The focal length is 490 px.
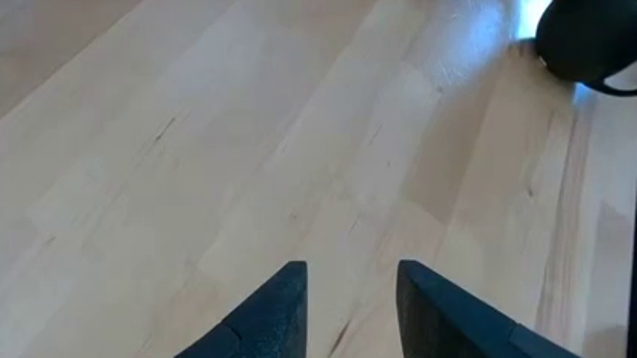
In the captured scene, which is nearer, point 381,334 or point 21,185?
point 21,185

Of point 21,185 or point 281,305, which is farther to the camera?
point 21,185

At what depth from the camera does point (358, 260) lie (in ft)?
1.093

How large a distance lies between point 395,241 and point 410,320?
0.261 meters

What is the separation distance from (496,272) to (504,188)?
8.1 cm

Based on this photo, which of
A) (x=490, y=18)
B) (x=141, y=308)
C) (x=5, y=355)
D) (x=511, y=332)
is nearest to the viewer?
(x=511, y=332)

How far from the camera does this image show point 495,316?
76mm

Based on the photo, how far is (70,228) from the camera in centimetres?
26.5

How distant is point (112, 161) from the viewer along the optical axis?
29.2cm

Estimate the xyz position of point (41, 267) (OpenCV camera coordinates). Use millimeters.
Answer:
(-145, 46, 250)

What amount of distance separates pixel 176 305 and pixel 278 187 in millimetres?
104

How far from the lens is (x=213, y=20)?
37.4cm

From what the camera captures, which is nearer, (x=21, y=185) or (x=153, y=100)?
(x=21, y=185)

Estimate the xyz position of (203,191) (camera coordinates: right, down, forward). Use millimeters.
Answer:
(-72, 8, 308)

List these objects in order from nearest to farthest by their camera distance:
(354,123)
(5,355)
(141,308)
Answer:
1. (5,355)
2. (141,308)
3. (354,123)

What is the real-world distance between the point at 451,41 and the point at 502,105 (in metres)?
0.080

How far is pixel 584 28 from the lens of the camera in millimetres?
491

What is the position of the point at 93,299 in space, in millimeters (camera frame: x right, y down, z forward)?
(-119, 64, 253)

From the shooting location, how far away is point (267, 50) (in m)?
0.383

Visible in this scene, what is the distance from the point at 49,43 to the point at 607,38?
0.485 metres

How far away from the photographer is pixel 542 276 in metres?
0.399

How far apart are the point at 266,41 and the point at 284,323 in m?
0.341

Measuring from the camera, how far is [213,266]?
0.289 meters
